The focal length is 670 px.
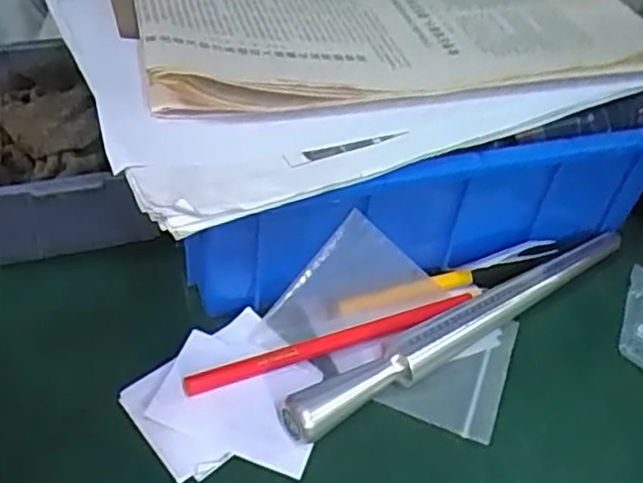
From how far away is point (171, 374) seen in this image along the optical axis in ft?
1.022

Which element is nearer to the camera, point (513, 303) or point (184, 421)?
point (184, 421)

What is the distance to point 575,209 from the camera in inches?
15.11

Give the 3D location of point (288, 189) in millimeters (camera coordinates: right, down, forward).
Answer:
(-14, -22, 288)

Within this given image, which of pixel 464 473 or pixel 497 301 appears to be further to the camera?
pixel 497 301

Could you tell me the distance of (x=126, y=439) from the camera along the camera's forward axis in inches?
11.58

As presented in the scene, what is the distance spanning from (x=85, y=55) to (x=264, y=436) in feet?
1.045

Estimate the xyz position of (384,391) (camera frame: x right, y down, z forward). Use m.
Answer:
(0.030, 0.071, 0.320)

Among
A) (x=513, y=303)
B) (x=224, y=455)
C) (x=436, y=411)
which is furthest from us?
(x=513, y=303)

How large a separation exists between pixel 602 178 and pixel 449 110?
0.350 ft

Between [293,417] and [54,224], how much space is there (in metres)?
0.164

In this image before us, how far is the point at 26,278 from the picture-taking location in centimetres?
35.9

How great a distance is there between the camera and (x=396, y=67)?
13.36 inches

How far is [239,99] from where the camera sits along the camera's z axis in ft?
1.051

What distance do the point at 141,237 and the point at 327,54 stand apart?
0.145 metres

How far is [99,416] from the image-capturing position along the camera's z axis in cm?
29.9

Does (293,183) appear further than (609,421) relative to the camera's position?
No

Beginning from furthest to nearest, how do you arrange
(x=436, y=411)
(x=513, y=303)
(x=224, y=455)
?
1. (x=513, y=303)
2. (x=436, y=411)
3. (x=224, y=455)

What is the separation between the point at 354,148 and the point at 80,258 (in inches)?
6.73

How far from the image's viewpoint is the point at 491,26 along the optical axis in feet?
1.245

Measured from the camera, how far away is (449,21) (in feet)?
1.237

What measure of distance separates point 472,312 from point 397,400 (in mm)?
59

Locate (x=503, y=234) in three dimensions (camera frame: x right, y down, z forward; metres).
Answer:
(0.102, -0.004, 0.375)
